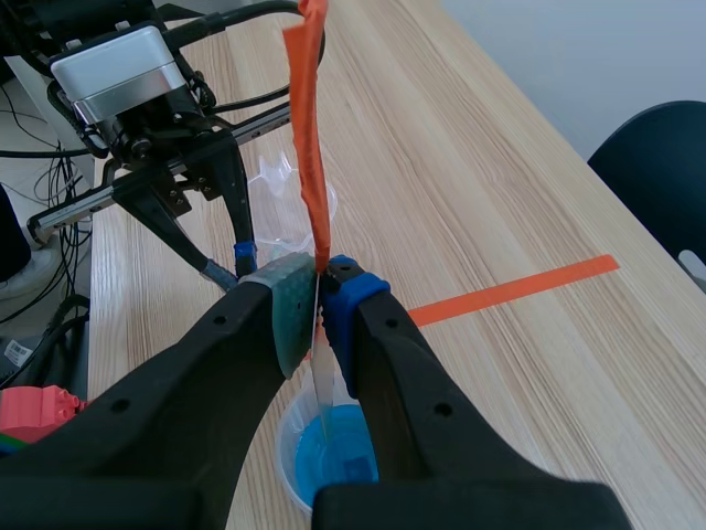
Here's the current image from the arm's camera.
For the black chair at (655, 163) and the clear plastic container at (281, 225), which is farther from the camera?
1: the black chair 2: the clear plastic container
1
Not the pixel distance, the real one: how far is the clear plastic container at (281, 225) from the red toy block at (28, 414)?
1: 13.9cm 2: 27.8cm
2
